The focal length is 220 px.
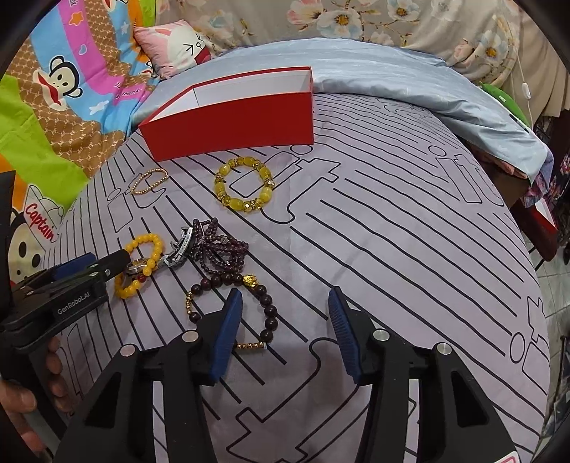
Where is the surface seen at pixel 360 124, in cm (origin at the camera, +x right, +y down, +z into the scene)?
(10.2, -15.9, 26.2)

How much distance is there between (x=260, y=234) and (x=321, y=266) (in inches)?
2.13

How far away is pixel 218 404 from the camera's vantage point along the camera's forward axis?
101mm

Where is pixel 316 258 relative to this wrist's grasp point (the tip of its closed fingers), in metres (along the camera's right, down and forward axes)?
(0.021, -0.023, 0.025)

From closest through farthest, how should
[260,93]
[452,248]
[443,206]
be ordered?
[452,248]
[443,206]
[260,93]

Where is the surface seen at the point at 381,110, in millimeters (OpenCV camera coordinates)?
(155, -210, 291)

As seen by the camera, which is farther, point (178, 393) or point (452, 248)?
point (452, 248)

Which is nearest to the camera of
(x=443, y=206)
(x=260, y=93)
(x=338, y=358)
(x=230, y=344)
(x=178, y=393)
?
(x=178, y=393)

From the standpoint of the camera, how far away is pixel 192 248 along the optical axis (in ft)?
0.538

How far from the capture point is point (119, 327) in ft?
0.433

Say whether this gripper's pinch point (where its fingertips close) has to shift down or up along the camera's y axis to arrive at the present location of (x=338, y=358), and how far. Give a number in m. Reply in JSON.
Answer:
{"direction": "down", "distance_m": 0.033}

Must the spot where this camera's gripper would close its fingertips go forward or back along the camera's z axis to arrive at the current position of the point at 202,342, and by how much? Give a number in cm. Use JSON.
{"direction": "back", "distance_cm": 5.7}

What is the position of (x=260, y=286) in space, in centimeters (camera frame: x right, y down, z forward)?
(-1.6, 3.0, 14.1)

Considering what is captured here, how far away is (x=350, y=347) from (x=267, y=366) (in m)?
0.062

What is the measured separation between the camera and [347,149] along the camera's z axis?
226mm

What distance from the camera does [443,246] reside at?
0.143 meters

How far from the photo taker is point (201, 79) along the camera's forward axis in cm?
45.2

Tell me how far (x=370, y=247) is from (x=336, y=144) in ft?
0.464

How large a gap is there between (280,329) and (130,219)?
204 millimetres

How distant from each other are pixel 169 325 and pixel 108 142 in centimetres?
51.9

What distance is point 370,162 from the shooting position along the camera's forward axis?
0.209 metres

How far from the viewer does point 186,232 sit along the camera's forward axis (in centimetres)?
16.7

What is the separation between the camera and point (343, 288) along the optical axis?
0.453ft

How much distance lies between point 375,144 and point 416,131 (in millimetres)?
92

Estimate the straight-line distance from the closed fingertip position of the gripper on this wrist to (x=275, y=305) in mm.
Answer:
13
